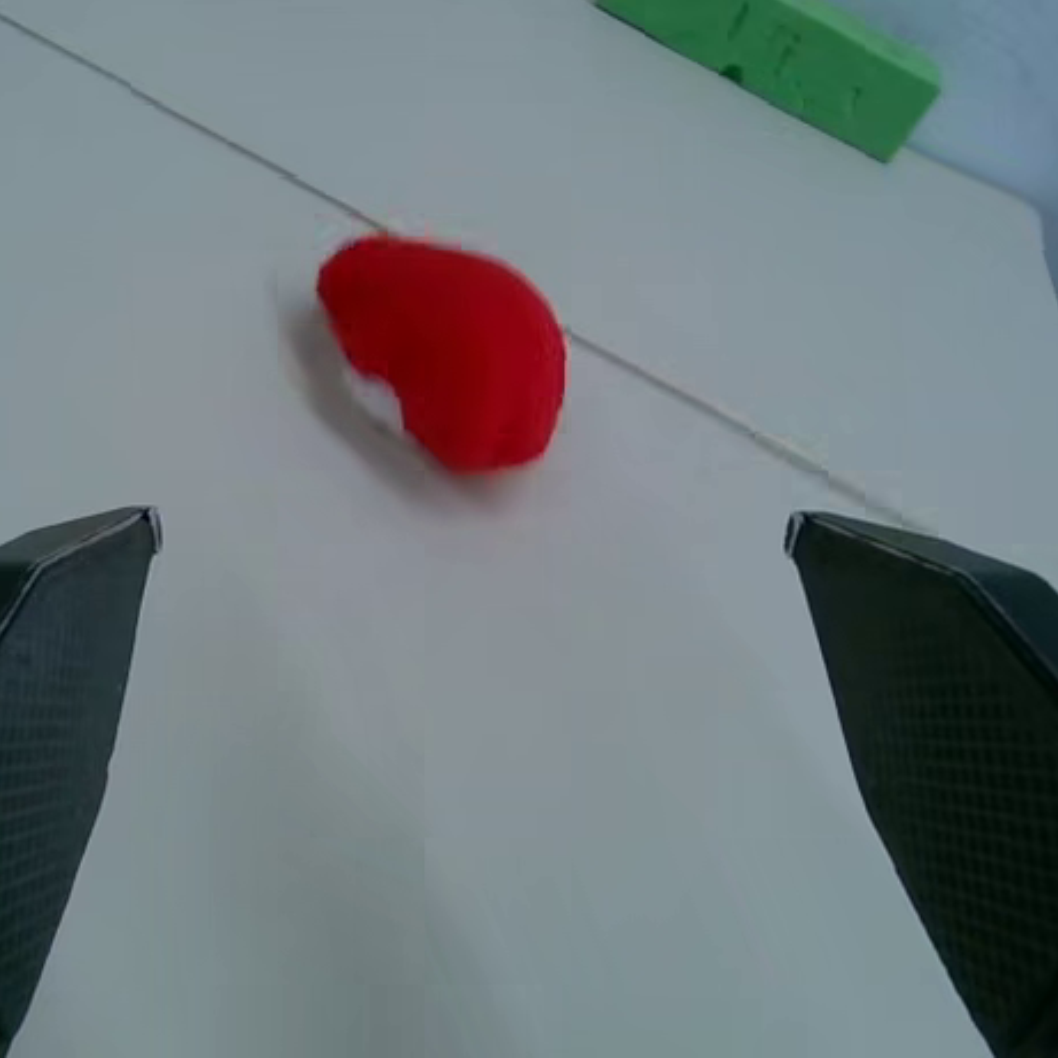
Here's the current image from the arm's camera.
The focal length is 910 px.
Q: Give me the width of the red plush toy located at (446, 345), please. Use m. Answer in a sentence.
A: The red plush toy located at (446, 345) is approximately 0.042 m in width.
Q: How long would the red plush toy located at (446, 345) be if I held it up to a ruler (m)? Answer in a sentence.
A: In real life, the red plush toy located at (446, 345) is about 0.068 m long.
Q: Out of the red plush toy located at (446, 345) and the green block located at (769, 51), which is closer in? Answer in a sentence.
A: Measured from the camera, the closer of the red plush toy located at (446, 345) and the green block located at (769, 51) is the red plush toy.
